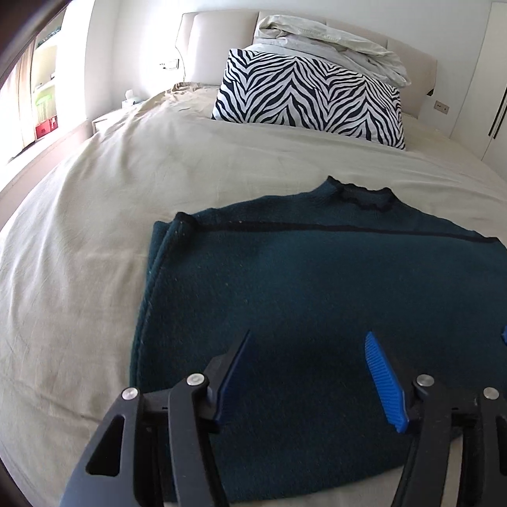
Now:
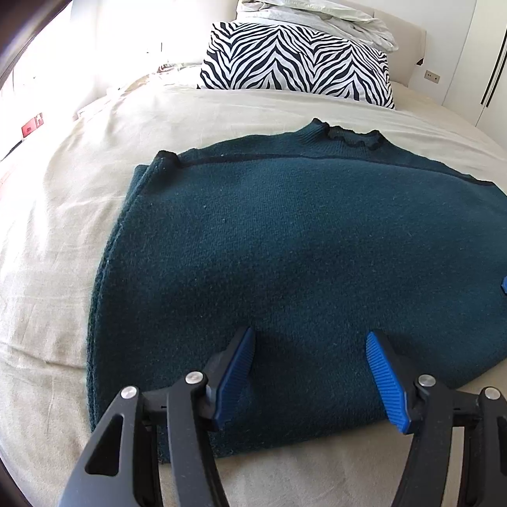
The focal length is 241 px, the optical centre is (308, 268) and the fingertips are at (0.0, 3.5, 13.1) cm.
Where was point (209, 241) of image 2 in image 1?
[234, 324]
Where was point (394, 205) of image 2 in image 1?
[401, 286]
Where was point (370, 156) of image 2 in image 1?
[381, 219]
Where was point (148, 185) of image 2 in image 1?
[169, 253]
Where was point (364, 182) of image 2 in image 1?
[374, 263]
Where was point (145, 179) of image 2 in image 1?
[166, 246]
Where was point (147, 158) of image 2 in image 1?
[164, 210]
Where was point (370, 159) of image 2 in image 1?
[381, 226]
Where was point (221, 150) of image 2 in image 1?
[238, 213]
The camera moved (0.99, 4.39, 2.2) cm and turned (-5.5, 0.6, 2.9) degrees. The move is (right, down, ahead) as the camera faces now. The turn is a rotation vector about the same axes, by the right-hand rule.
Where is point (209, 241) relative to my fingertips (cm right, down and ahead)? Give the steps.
Match in image 1: (234, 324)
Lens distortion: too large to triangulate
Depth ≈ 13.7 cm
Right of the camera ≈ -6.0 cm
Down from the camera ≈ -1.7 cm
From the fingertips = (right, down, depth) - fingertips = (-6.0, -1.7, 13.7) - (0.0, 3.5, 13.1) = (-6.0, -5.2, 0.6) cm
Between the fingers? no
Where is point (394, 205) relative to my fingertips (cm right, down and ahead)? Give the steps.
Match in image 1: (401, 286)
Lens distortion: too large to triangulate
Depth ≈ 18.6 cm
Right of the camera ≈ 7.2 cm
Down from the camera ≈ -5.3 cm
From the fingertips = (right, down, depth) - fingertips = (7.2, -5.3, 18.6) - (0.0, 3.5, 13.1) = (7.2, -8.8, 5.5) cm
Between the fingers? no
